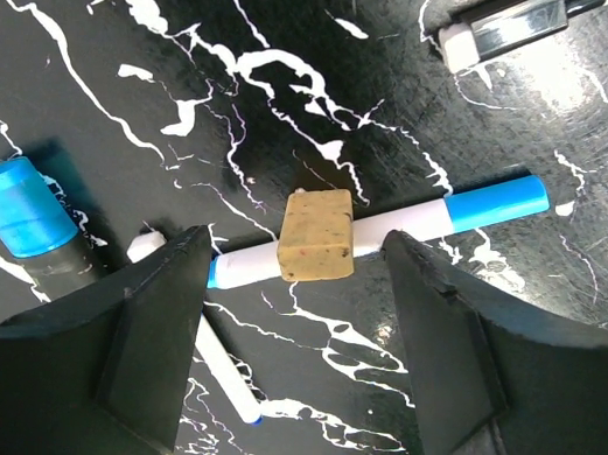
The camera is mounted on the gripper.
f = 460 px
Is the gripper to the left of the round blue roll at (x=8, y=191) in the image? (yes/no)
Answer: no
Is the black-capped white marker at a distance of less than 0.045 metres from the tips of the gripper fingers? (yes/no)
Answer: no
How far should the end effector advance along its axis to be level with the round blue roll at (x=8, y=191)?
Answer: Roughly 0.013 metres ahead of the tips.
